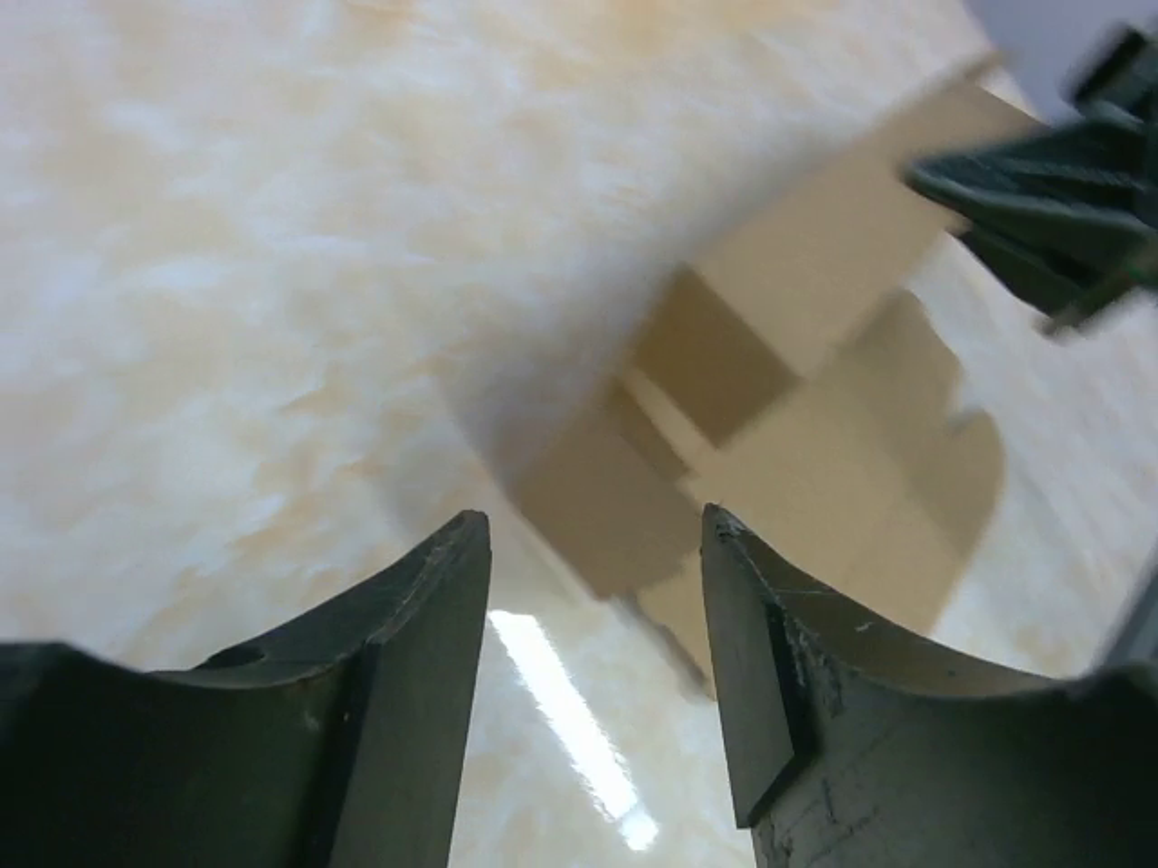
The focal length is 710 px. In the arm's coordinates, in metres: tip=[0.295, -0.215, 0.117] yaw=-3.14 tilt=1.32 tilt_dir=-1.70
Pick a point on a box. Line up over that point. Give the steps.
Box: pixel (782, 393)
Going straight down, the gripper lands at: (451, 605)
Error right in the image: about 0.069 m
Error up in the image: about 0.053 m
Image right, in the arm's axes = (cos(yaw), sin(yaw)) = (cos(-3.14), sin(-3.14)) = (-1.000, -0.002)
Image up, in the arm's axes = (-sin(yaw), cos(yaw)) = (0.002, -1.000)
Move = error right * image right + error up * image up = 0.069 * (-1.000, -0.002) + 0.053 * (0.002, -1.000) = (-0.069, -0.053) m
Goal = tip + move = (0.295, -0.215) + (-0.069, -0.053) = (0.226, -0.268) m
Distance to move = sqrt((-0.069)^2 + (-0.053)^2) = 0.087 m
Lined up already (within 0.02 m)? 0.087 >= 0.02, so no
